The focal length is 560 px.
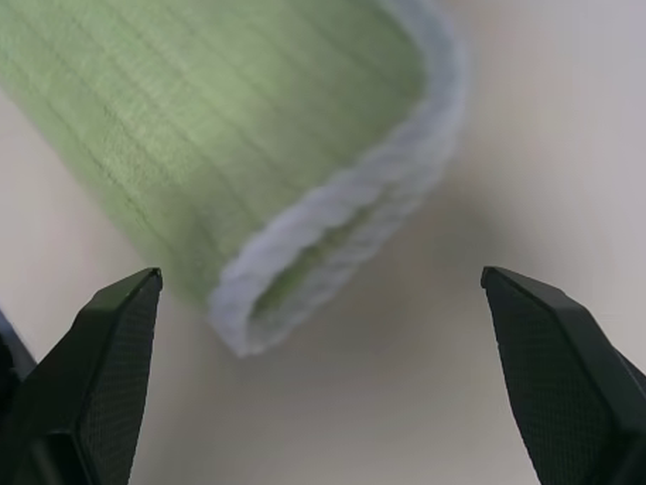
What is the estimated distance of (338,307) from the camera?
6.92 inches

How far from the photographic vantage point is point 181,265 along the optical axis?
186mm

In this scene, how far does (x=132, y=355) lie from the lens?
4.10 inches

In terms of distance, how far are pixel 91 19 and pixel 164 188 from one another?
0.07m

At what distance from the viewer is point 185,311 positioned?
0.611 ft

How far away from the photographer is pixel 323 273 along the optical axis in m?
0.18

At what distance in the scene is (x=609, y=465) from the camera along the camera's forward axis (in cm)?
8.2

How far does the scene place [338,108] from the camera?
17.6 cm

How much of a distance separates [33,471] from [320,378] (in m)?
0.11

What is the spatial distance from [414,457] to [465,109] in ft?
0.35

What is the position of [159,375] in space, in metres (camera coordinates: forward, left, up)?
(0.189, 0.057, -0.046)

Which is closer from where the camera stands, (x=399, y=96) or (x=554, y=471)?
(x=554, y=471)

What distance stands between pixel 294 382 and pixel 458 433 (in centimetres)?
5.2

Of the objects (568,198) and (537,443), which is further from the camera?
(568,198)

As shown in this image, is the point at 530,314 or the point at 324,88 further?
the point at 324,88

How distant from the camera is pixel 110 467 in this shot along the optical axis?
8.7 centimetres

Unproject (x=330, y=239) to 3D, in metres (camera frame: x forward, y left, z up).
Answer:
(0.175, -0.002, 0.001)

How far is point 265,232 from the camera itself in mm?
173

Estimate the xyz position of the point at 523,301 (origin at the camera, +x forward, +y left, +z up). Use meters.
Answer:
(0.113, -0.039, -0.012)

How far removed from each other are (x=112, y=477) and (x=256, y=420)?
96mm

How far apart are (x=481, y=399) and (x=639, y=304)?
0.05 metres
